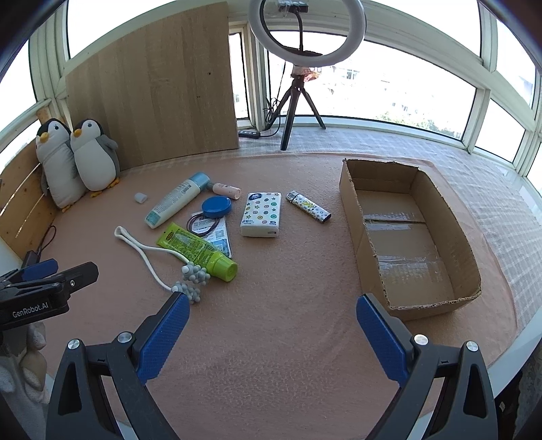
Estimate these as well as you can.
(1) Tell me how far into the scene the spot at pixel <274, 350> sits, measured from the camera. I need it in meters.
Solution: 0.210 m
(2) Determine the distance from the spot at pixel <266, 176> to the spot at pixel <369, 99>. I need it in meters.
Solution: 0.489 m
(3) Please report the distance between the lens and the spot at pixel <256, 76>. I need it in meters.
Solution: 0.433 m
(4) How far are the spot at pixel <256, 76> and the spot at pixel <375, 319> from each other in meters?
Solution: 0.581 m
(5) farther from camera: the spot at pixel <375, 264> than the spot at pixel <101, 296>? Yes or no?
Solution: No
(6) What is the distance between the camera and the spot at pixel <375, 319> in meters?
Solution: 0.083 m
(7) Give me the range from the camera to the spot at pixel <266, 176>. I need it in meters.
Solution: 0.409 m
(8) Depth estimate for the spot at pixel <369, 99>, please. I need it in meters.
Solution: 0.534 m
